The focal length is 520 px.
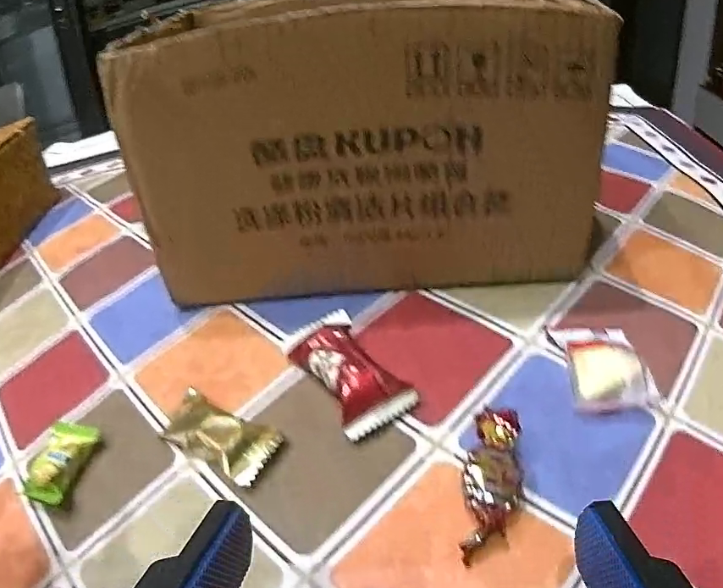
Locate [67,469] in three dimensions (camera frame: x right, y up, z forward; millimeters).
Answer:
(-135, -73, 199)

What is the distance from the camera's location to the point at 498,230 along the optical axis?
0.837ft

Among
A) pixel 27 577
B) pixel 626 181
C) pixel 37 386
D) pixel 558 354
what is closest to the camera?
pixel 27 577

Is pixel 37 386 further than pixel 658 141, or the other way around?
pixel 658 141

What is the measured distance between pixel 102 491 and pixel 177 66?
18.6cm

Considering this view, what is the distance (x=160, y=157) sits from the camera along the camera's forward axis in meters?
0.230

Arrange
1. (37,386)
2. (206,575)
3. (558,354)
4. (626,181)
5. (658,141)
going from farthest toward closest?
(658,141) > (626,181) > (37,386) > (558,354) > (206,575)

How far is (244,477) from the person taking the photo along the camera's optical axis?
0.193m

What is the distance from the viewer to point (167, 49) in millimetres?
197

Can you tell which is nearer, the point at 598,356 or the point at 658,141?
the point at 598,356

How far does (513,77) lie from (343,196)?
0.312 ft

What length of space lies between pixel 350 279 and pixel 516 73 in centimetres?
13.5

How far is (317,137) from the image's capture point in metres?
0.226

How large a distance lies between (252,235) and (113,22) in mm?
3532

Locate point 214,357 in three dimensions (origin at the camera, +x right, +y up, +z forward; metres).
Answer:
(-0.076, -0.031, 0.260)

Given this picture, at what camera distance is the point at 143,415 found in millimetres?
233

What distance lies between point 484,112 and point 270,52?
95mm

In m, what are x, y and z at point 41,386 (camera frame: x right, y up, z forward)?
(-0.186, -0.046, 0.257)

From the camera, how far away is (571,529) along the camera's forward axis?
165mm

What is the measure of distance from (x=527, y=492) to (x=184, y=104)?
0.710ft

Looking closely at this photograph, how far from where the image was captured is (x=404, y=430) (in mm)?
210

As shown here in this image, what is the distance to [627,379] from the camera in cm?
20.5
